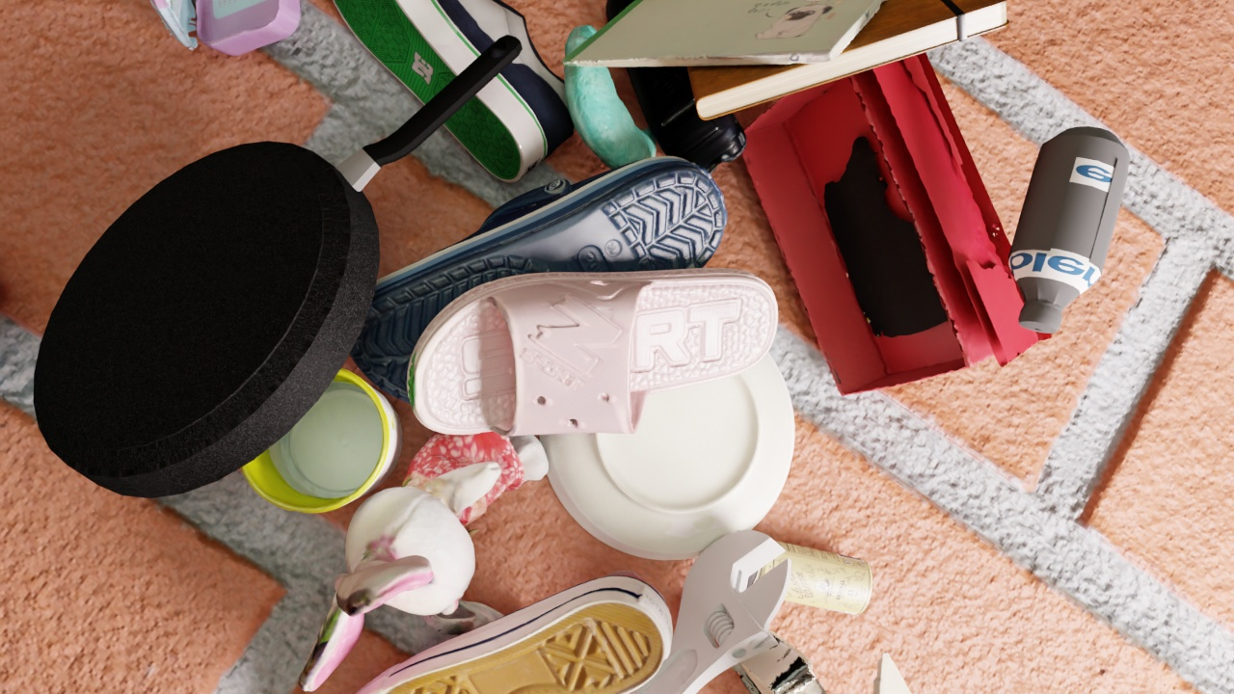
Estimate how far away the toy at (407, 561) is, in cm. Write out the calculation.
Opposite edges: (532, 436), (304, 691)
True span across the view ≈ 20.5 cm
Span in the image = sqrt((532 - 304)^2 + (691 - 436)^2) = 342 px
Focal length ≈ 880 px
Distance from the camera = focal length * true span / span in the image = 880 * 20.5 / 342 = 52.7 cm
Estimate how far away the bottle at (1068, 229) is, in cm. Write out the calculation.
Opposite edges: (1094, 127), (1038, 333)
True span across the view ≈ 11.5 cm
Span in the image = sqrt((1094 - 1038)^2 + (333 - 127)^2) = 213 px
Distance from the camera = focal length * true span / span in the image = 880 * 11.5 / 213 = 47.5 cm
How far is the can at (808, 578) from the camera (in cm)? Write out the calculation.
Opposite edges: (761, 570), (872, 594)
True span across the view ≈ 7.8 cm
Span in the image = sqrt((872 - 761)^2 + (594 - 570)^2) = 114 px
Distance from the camera = focal length * true span / span in the image = 880 * 7.8 / 114 = 60.2 cm
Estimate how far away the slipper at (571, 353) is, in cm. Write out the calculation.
Opposite edges: (410, 357), (771, 346)
True span across the view ≈ 21.5 cm
Span in the image = sqrt((771 - 410)^2 + (357 - 346)^2) = 361 px
Distance from the camera = focal length * true span / span in the image = 880 * 21.5 / 361 = 52.4 cm
